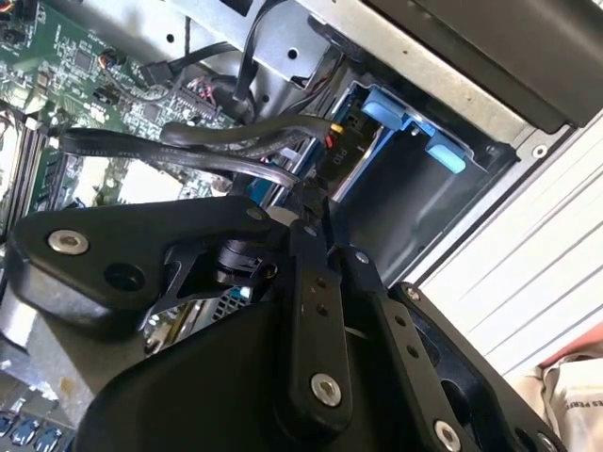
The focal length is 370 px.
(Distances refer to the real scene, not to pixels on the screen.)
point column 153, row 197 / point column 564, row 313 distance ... 0.415 m
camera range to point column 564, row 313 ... 0.375 m
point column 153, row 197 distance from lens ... 0.318 m
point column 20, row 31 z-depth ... 0.270 m
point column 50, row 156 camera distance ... 0.294 m
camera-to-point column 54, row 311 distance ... 0.064 m
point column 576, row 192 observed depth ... 0.313 m
